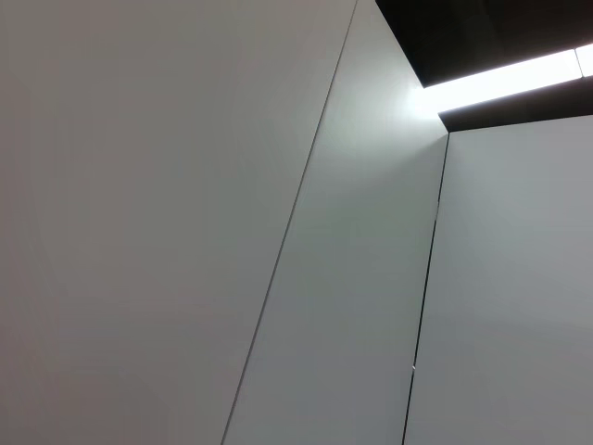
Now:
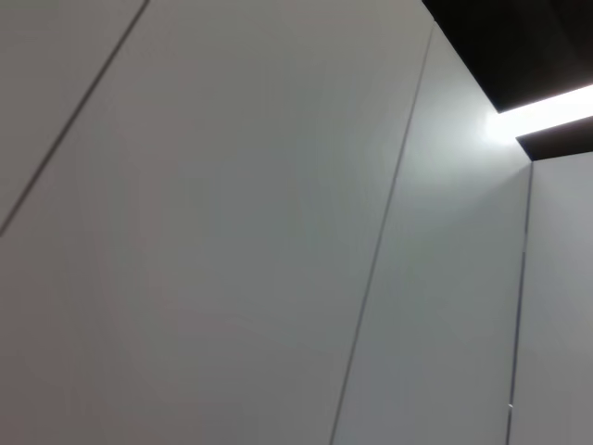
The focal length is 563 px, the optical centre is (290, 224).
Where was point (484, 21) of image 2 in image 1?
out of view
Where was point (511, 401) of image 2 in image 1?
[414, 363]
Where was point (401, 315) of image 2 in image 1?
[314, 279]
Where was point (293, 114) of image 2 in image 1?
[210, 63]
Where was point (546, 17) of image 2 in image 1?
out of view
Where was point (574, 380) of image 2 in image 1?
[475, 346]
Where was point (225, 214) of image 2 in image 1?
[129, 165]
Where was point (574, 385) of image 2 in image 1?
[474, 350]
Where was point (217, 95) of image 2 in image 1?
[124, 33]
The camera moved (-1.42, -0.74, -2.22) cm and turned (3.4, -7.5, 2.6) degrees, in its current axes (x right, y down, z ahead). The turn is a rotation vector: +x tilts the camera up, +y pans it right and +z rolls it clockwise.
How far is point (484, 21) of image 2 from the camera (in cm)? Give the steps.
Same point in image 1: out of view, so can't triangulate
Estimated depth ≈ 234.8 cm
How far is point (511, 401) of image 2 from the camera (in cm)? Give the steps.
Same point in image 1: (414, 363)
Lens distortion: small
Corrected for the turn = (414, 363) rotated by (-3.4, 7.5, -2.6) degrees = (504, 398)
Disparity in x = 504 - 511 = -7 px, too small to triangulate
Estimated depth ≈ 92.5 cm
